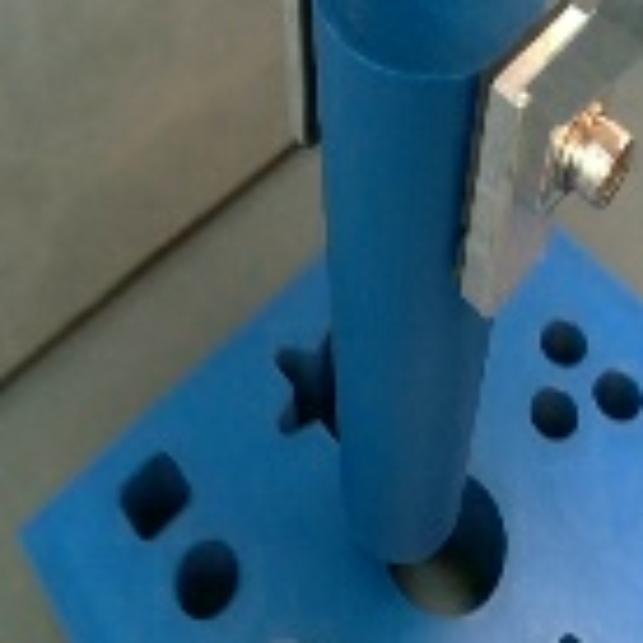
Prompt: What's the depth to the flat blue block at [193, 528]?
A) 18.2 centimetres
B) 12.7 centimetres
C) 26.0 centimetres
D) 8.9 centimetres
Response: C

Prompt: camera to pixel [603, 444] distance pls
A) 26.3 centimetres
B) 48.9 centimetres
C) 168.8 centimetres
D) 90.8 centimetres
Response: A

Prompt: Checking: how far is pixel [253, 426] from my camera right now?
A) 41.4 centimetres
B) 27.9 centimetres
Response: B

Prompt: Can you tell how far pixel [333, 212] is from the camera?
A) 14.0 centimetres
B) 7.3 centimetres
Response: A

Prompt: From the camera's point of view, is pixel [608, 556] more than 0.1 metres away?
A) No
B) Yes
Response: B

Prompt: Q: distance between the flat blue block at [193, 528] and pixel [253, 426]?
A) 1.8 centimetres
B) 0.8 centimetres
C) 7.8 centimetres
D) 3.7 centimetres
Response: D

